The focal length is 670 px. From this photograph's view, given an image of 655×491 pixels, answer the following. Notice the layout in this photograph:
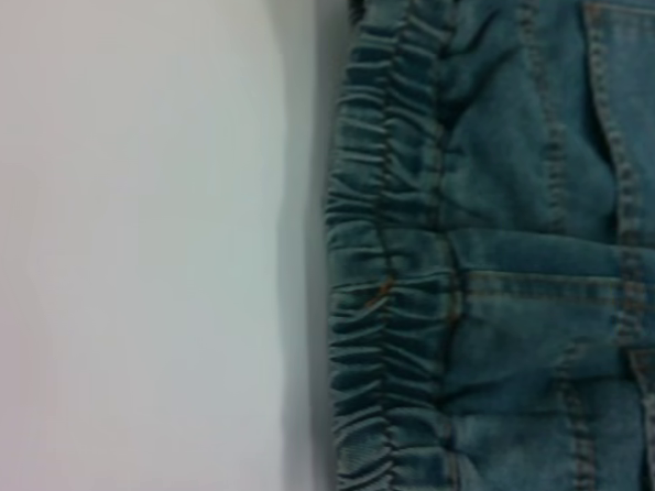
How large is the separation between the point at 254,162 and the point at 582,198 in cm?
14.7

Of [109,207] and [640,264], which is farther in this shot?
[640,264]

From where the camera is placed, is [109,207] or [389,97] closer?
[109,207]

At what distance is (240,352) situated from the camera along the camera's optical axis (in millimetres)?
213

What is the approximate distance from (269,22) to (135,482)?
158 millimetres

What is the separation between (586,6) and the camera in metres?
0.31

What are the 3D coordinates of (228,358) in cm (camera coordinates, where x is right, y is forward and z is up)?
(-3.1, 21.0, -3.6)

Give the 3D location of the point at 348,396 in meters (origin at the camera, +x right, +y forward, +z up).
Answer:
(0.007, 0.221, -0.050)

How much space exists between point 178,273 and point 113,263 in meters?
0.02

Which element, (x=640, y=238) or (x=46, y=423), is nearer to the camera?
(x=46, y=423)

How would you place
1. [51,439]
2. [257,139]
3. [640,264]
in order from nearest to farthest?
[51,439], [257,139], [640,264]

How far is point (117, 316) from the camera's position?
19.7 centimetres

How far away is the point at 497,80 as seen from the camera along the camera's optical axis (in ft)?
0.89

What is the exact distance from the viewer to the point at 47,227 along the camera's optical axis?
0.19 metres

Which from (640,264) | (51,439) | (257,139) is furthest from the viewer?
(640,264)

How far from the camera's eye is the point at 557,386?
0.26 meters

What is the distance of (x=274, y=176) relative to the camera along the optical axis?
0.751 feet

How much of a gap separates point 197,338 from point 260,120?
0.08m

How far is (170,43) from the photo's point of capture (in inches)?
8.66

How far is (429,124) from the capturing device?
0.25m

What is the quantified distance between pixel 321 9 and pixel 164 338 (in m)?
0.13

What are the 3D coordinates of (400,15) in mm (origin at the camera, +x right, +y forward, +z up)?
(27, 249, 84)

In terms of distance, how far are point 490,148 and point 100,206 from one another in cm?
14.8
